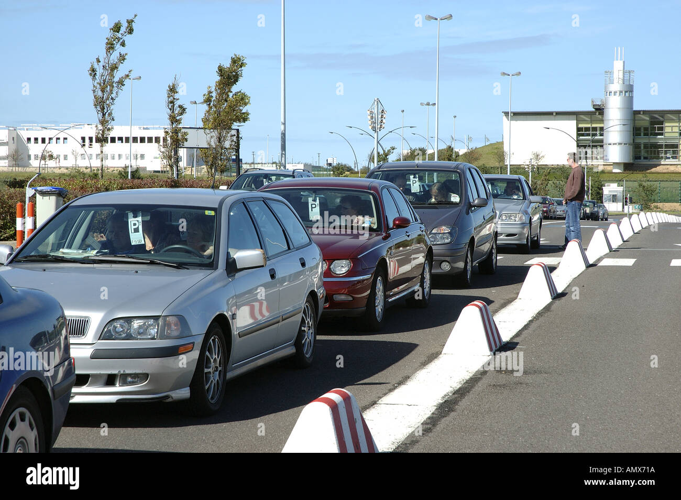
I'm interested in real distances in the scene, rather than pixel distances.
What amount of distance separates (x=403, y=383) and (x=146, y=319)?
2498mm

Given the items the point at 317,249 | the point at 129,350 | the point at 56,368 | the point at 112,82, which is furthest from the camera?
the point at 112,82

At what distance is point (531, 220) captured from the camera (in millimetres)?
21125

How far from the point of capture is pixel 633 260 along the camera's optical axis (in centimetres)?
1930

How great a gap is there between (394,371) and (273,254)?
153cm

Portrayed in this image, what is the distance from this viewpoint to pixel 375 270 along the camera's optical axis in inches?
381

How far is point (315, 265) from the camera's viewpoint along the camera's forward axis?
26.3ft

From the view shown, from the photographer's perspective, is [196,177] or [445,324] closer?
[445,324]

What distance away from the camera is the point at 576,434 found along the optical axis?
222 inches

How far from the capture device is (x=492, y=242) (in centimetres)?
1603

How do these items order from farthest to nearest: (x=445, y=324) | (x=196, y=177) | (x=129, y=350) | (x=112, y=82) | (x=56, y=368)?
(x=196, y=177) > (x=112, y=82) > (x=445, y=324) > (x=129, y=350) > (x=56, y=368)

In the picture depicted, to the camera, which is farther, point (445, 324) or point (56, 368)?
point (445, 324)

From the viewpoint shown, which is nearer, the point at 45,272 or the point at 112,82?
the point at 45,272

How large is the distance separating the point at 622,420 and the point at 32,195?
1229cm

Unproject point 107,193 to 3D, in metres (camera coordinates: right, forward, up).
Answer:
(-1.93, 7.21, 0.47)

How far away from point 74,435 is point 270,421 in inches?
50.0

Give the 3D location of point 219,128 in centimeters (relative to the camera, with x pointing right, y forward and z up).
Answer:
(-548, 3925, 550)

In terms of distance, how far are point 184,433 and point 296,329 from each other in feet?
6.75

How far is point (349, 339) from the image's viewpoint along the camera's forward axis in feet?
30.7

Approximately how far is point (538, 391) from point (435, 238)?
21.9 feet

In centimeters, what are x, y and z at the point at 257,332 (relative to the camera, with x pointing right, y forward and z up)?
(-63, 664, -63)

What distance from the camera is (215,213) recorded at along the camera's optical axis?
6.77 m
